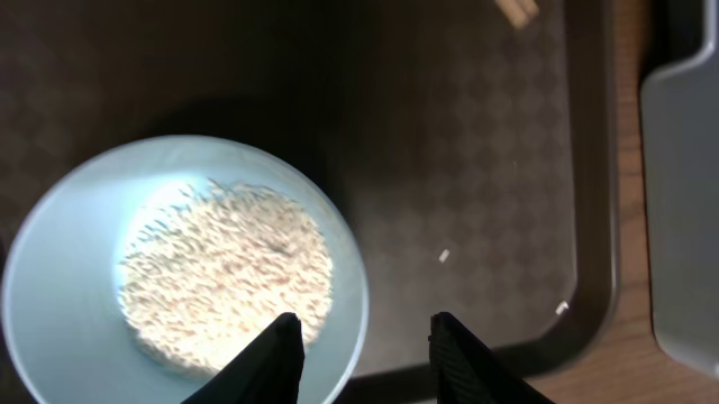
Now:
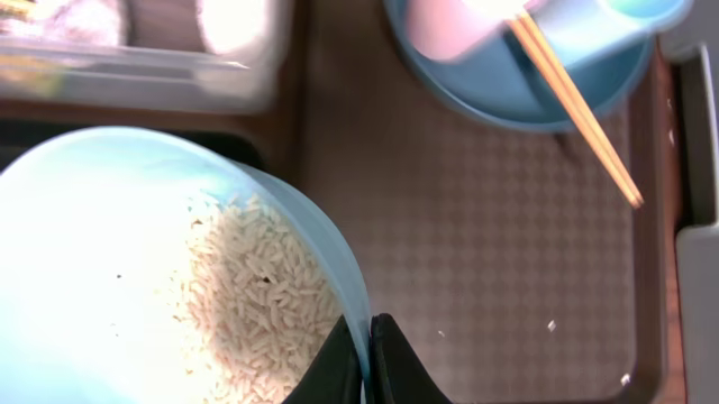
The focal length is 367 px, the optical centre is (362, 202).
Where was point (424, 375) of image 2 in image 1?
on the gripper
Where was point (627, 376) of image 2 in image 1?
[564, 304]
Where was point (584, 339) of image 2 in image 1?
[498, 265]
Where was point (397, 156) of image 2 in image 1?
[134, 24]
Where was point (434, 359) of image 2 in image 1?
hidden
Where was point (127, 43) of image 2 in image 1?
out of view
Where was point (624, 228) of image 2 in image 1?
[555, 85]
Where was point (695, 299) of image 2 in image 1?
[666, 178]
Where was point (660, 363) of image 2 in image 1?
[609, 280]
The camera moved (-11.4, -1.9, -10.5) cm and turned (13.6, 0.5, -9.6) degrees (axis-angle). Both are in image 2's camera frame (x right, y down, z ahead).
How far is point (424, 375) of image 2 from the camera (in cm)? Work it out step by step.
In image 1: it moves with the camera, so can't triangulate
Depth by eye ~ 6.2 cm
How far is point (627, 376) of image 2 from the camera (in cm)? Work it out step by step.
In image 1: (564, 304)
Lens distortion: small
Without the rotation = (564, 304) rotated by (-13.6, -0.5, 9.6) degrees = (553, 443)
Disparity in x = 553 - 627 = -74 px
Pixels from centre = 553 - 362 = 191 px
Depth = (focal length * move right - pixels from centre * move ahead) / disparity = (367 * (-11.4) - 191 * (-10.5)) / (-74) = (-4183.8 - (-2005.5)) / (-74) = -2178.3 / (-74) = 29.4 cm
